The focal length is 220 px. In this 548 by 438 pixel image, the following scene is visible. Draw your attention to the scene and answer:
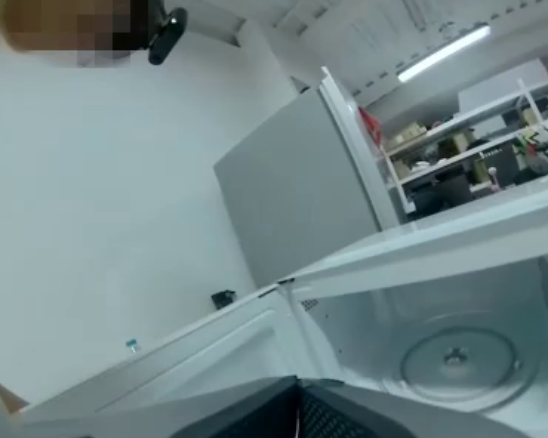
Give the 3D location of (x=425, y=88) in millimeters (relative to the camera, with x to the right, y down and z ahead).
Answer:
(2100, -2014, 2720)

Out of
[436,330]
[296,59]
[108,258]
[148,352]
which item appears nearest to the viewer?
[148,352]

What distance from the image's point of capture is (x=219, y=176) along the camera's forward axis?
0.903 m

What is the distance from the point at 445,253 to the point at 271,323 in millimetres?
194

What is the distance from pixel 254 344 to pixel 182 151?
38.60 inches

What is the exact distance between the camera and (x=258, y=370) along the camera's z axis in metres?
0.210

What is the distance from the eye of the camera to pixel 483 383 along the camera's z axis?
15.7 cm

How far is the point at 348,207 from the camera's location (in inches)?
23.85

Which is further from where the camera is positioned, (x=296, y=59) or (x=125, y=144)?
(x=296, y=59)

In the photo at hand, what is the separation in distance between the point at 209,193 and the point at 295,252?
1.648 ft

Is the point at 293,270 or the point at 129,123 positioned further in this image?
the point at 129,123

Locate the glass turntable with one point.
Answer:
(459, 358)

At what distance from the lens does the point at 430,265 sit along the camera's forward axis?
0.494ft

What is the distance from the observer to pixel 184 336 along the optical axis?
0.172 metres

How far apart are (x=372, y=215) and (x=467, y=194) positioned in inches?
90.62

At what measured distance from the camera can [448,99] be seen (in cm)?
284.0

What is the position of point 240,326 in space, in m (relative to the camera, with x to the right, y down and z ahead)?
(-0.037, 0.110, 0.214)

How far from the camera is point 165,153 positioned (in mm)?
943
